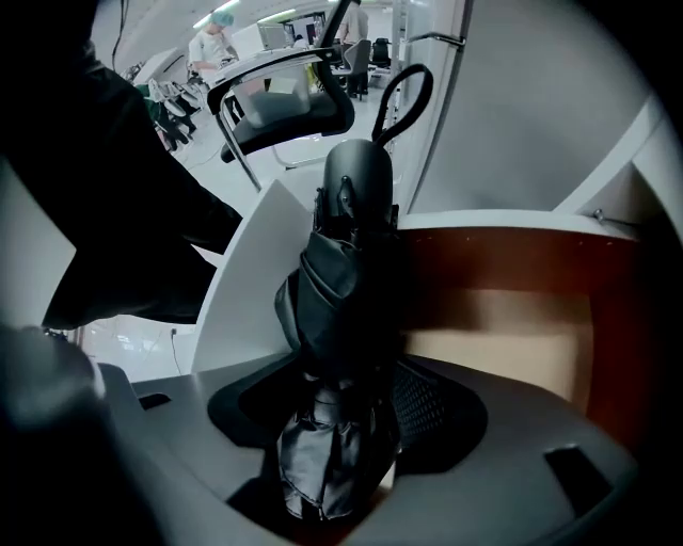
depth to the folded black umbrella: 0.071 m.
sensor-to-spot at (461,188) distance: 0.333 m.
